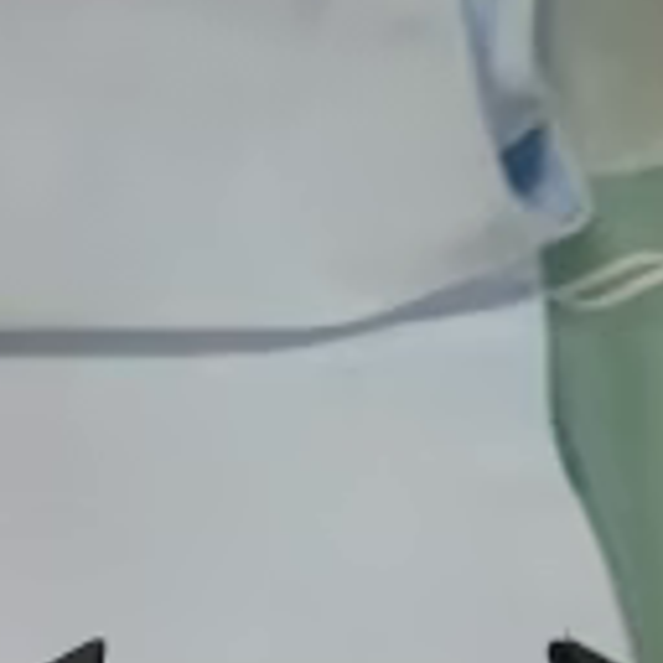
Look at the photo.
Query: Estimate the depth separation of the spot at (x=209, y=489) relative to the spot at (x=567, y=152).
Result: Depth difference is 6.4 centimetres.
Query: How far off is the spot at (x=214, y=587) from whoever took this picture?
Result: About 28.5 centimetres from the camera.
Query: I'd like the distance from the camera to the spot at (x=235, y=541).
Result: 27.7 centimetres from the camera.
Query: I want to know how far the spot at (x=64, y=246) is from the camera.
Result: Around 26.6 centimetres.
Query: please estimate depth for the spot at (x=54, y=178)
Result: Roughly 26.1 centimetres from the viewpoint.
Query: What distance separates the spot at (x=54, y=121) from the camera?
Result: About 25.4 centimetres.
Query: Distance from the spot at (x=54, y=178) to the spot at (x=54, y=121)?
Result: About 1.3 centimetres.
